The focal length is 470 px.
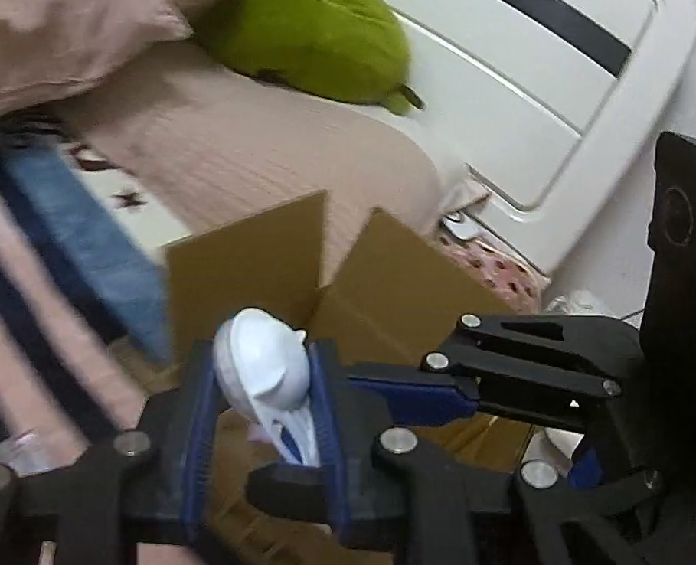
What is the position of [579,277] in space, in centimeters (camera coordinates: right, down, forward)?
(44.6, 0.1, 82.6)

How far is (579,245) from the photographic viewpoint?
0.808m

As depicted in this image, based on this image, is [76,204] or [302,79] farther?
[302,79]

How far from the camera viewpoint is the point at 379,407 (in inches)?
3.94

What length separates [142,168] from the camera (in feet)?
1.554

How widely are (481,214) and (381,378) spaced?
26.11 inches

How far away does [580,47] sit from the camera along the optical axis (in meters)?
0.602

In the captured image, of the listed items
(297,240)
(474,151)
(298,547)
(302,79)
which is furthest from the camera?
(474,151)

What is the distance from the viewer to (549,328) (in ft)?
0.557

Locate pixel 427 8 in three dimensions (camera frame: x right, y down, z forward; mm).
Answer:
(150, -444, 679)

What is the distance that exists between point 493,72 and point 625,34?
0.780 feet

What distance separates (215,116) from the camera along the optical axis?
1.670 feet

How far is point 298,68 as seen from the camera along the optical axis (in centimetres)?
61.9

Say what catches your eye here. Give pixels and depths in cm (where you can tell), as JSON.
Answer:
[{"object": "green plush", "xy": [312, 35], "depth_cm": 58.0}, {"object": "white headboard", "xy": [496, 20], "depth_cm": 64.2}, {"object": "clear bottle", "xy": [21, 456]}, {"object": "white two-lobed plastic case", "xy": [263, 357], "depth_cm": 11.0}, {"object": "open cardboard box", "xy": [251, 265], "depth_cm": 25.6}]

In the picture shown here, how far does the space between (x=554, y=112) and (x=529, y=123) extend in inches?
1.84

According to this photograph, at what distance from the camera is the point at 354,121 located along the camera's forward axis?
0.601 m

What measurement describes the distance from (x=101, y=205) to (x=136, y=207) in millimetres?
39

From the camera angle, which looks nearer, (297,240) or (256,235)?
(256,235)
